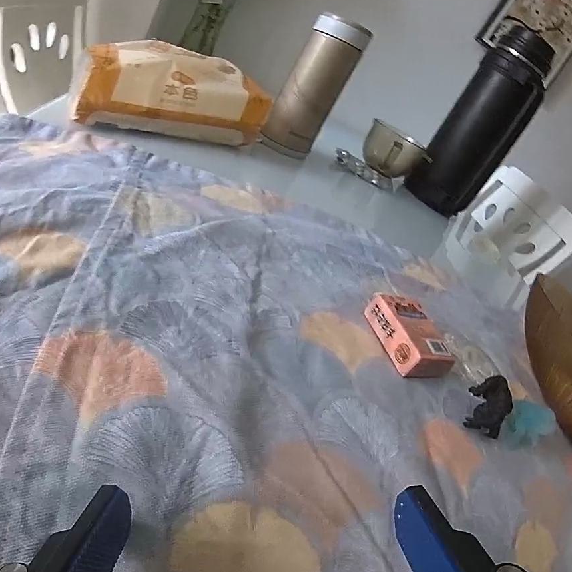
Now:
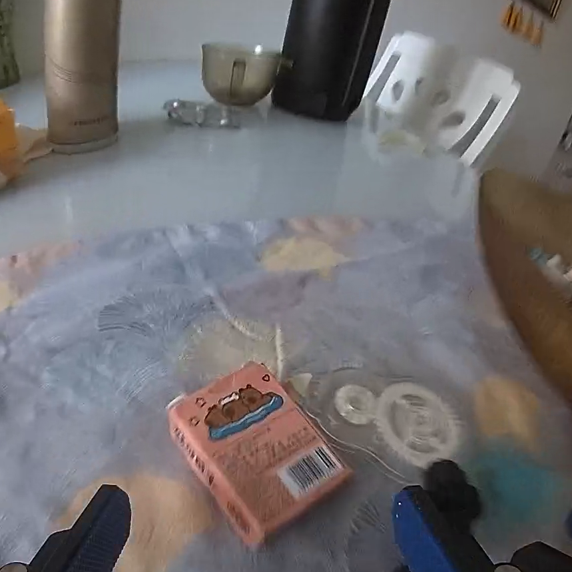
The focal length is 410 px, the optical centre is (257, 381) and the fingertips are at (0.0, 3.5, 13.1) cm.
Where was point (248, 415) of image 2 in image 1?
[412, 314]
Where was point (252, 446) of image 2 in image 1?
[415, 325]
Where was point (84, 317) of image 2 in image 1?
[315, 242]
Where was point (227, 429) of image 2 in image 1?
[403, 314]
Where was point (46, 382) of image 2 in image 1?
[295, 258]
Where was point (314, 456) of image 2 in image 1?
[440, 343]
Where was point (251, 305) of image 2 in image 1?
[399, 284]
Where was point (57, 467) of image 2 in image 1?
[304, 297]
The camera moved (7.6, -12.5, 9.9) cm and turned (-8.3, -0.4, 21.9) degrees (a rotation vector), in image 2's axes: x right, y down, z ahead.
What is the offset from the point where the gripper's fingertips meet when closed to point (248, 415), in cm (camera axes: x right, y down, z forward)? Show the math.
Same point in image 1: (412, 314)
Lens distortion: small
Corrected for the turn = (412, 314) rotated by (8.3, 0.4, -21.9) degrees = (373, 195)
Shift in y = 195 - 415 = -220 px
Pixels from centre = 195 - 381 = -186 px
Depth = (focal length * move down - pixels from centre * move ahead) / shift = (410 * (-12.5) - (-186) * 9.9) / (-220) = (-5125 - (-1841.4)) / (-220) = -3283.6 / (-220) = 14.9 cm
Right of the camera = (x - centre x) * depth / focal length = (248 - 257) * 14.9 / 410 = -0.3 cm
Down from the camera = (y - centre y) * depth / focal length = (415 - 381) * 14.9 / 410 = 1.2 cm
Offset = (right, down, depth) - fingertips = (-0.3, 1.2, 14.9) - (0.0, 3.5, 13.1) = (-0.3, -2.3, 1.8) cm
Between the fingers? no
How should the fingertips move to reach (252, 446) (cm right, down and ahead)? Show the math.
Same point in image 1: (415, 325)
Lens distortion: small
Corrected for the turn = (415, 325) rotated by (8.3, 0.4, -21.9) degrees = (380, 205)
Shift in y = 205 - 446 = -241 px
Pixels from centre = 205 - 381 = -176 px
Depth = (focal length * move down - pixels from centre * move ahead) / shift = (410 * (-12.5) - (-176) * 9.9) / (-241) = (-5125 - (-1742.4)) / (-241) = -3382.6 / (-241) = 14.0 cm
Right of the camera = (x - centre x) * depth / focal length = (252 - 257) * 14.0 / 410 = -0.2 cm
Down from the camera = (y - centre y) * depth / focal length = (446 - 381) * 14.0 / 410 = 2.2 cm
Offset = (right, down, depth) - fingertips = (-0.2, 2.2, 14.0) - (0.0, 3.5, 13.1) = (-0.2, -1.3, 0.9) cm
Between the fingers? maybe
